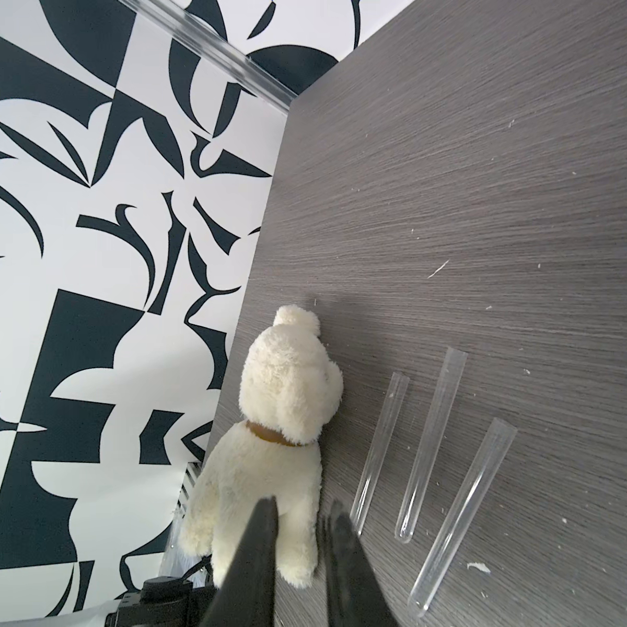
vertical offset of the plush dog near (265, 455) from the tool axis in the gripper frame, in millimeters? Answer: Down by 172mm
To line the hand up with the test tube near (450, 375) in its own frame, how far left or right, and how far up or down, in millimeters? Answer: Right by 112mm / down by 82mm
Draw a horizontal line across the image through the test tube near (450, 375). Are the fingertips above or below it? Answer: Below
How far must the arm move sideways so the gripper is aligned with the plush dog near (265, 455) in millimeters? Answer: Left by 47mm
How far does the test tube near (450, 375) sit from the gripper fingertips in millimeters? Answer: Approximately 225mm
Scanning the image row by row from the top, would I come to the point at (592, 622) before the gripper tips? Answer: No
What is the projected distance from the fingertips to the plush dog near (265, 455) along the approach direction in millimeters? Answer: Approximately 182mm
